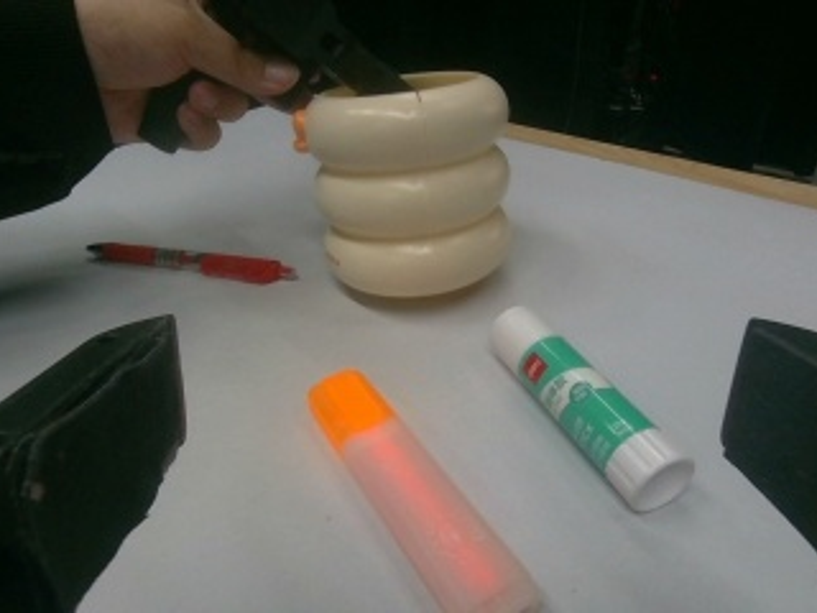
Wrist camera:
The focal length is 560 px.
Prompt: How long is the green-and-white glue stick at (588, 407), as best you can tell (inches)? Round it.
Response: Estimated 4 inches.

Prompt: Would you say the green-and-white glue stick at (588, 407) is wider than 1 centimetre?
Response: Yes.

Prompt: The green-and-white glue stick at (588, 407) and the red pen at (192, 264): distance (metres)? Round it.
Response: Roughly 0.25 metres in a straight line.

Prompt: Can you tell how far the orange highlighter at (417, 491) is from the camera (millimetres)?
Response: I'd say 182 millimetres.

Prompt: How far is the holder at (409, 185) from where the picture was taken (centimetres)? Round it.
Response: Close to 25 centimetres.

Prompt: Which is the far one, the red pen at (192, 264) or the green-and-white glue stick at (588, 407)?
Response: The red pen is further away.

